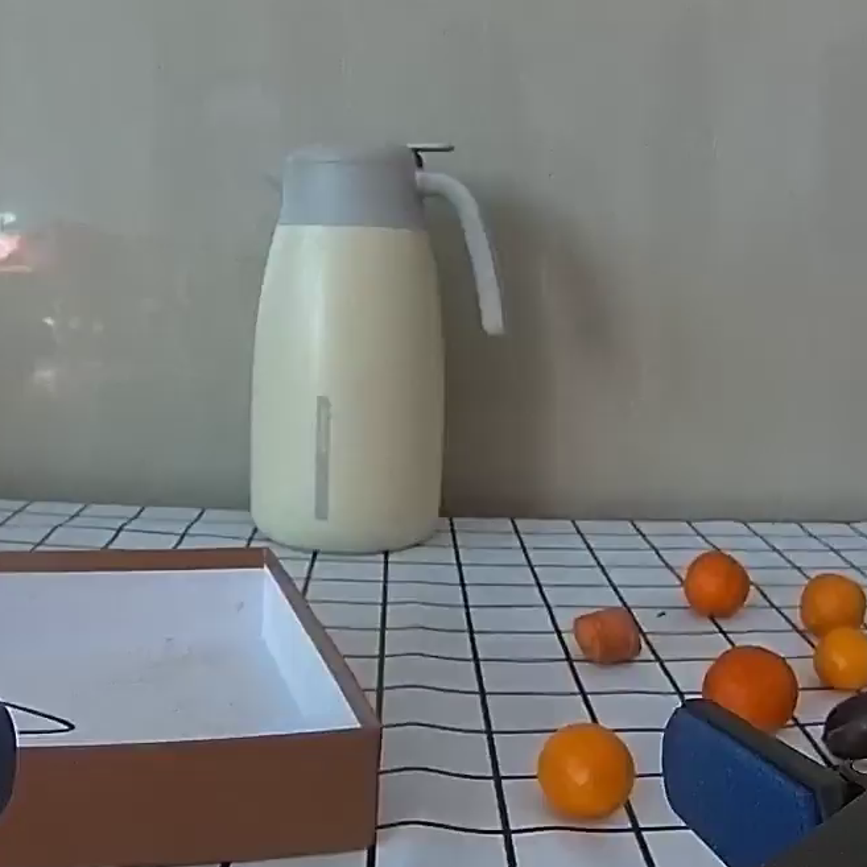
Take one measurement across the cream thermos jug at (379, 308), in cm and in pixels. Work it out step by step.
True size ≈ 27.1 cm
Edge pixels: (364, 551), (390, 147)
Size in pixels = √((390 − 364)² + (551 − 147)²) = 405 px
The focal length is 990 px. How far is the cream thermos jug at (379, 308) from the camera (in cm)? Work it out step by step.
Distance from the camera = focal length × true size / size in pixels = 990 × 27.1 / 405 = 66.2 cm
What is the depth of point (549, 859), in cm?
31.2
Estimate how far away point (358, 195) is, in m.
0.634
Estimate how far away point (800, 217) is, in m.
0.745
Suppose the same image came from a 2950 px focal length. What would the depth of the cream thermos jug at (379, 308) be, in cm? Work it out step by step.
Distance from the camera = focal length × true size / size in pixels = 2950 × 27.1 / 405 = 197.4 cm
